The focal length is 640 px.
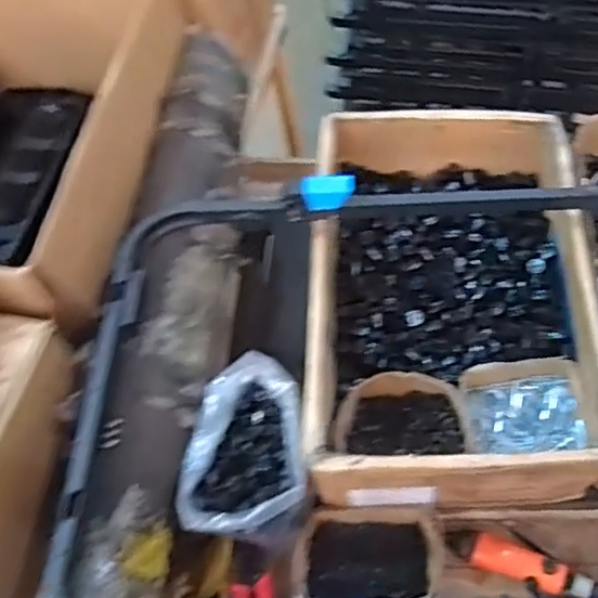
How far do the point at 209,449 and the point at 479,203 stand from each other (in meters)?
0.439

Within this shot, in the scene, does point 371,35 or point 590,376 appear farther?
point 371,35

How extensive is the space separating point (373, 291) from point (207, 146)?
30.5 centimetres

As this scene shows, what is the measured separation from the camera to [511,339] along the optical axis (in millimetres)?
839

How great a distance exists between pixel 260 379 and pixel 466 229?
15.99 inches

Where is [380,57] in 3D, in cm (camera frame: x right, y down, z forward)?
(24.5, -68.2, 181.7)

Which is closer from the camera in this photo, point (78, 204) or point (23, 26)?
point (78, 204)

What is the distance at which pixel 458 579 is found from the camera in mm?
781

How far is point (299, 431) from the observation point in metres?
0.715

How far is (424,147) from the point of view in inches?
37.43

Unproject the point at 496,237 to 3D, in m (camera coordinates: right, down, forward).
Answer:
(0.303, -0.093, 0.933)

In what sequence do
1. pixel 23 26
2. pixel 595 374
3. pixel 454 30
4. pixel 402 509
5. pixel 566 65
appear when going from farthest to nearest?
pixel 566 65
pixel 454 30
pixel 23 26
pixel 402 509
pixel 595 374

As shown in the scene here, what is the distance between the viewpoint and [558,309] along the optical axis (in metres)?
0.840

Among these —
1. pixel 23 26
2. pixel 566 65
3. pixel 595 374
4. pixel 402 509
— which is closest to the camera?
pixel 595 374

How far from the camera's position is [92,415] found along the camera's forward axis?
713 millimetres

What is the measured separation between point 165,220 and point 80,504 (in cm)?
32.9

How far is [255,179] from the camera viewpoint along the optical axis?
120.6 centimetres

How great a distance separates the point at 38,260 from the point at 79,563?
31.1 cm

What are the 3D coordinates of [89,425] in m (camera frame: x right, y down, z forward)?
(-0.197, 0.127, 0.705)

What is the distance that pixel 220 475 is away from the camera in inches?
30.00

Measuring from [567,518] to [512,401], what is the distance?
0.170m

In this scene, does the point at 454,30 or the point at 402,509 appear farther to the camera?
the point at 454,30

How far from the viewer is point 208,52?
1.038 m
